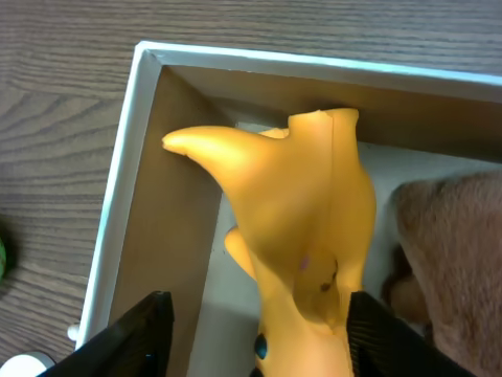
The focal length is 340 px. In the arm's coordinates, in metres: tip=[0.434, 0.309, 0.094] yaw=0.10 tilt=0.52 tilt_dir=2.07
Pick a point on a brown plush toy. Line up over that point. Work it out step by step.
Brown plush toy: pixel (495, 226)
Going straight down, the gripper lands at: (272, 285)
Error right in the picture ≈ 0.073 m
Error up in the picture ≈ 0.023 m
Picture right, in the arm's axes = (cos(yaw), sin(yaw)) = (cos(0.10), sin(0.10)) = (0.995, 0.100)
Picture up, in the arm's axes = (-sin(yaw), cos(yaw)) = (-0.100, 0.995)
Move = error right × picture right + error up × picture up = 0.073 × (0.995, 0.100) + 0.023 × (-0.100, 0.995) = (0.070, 0.030) m
New position = tip + move = (0.434, 0.309) + (0.070, 0.030) = (0.504, 0.339) m
Distance to move = √(0.070² + 0.030²) = 0.076 m
Lined up already (within 0.02 m)? 0.076 ≥ 0.02, so no
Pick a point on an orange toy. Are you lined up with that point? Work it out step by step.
Orange toy: pixel (289, 173)
Going straight down, the gripper lands at: (272, 285)
Error right in the picture ≈ 0.007 m
Error up in the picture ≈ 0.040 m
Picture right, in the arm's axes = (cos(yaw), sin(yaw)) = (cos(0.10), sin(0.10)) = (0.995, 0.100)
Picture up, in the arm's axes = (-sin(yaw), cos(yaw)) = (-0.100, 0.995)
Move = error right × picture right + error up × picture up = 0.007 × (0.995, 0.100) + 0.040 × (-0.100, 0.995) = (0.003, 0.041) m
New position = tip + move = (0.434, 0.309) + (0.003, 0.041) = (0.437, 0.350) m
Distance to move = √(0.003² + 0.041²) = 0.041 m
Lined up (within 0.02 m)? 0.041 ≥ 0.02, so no
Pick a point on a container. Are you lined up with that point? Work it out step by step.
Container: pixel (451, 122)
Going straight down, the gripper lands at: (272, 285)
Error right in the picture ≈ 0.063 m
Error up in the picture ≈ 0.059 m
Picture right, in the arm's axes = (cos(yaw), sin(yaw)) = (cos(0.10), sin(0.10)) = (0.995, 0.100)
Picture up, in the arm's axes = (-sin(yaw), cos(yaw)) = (-0.100, 0.995)
Move = error right × picture right + error up × picture up = 0.063 × (0.995, 0.100) + 0.059 × (-0.100, 0.995) = (0.057, 0.065) m
New position = tip + move = (0.434, 0.309) + (0.057, 0.065) = (0.491, 0.374) m
Distance to move = √(0.057² + 0.065²) = 0.086 m
Lined up (within 0.02 m)? 0.086 ≥ 0.02, so no
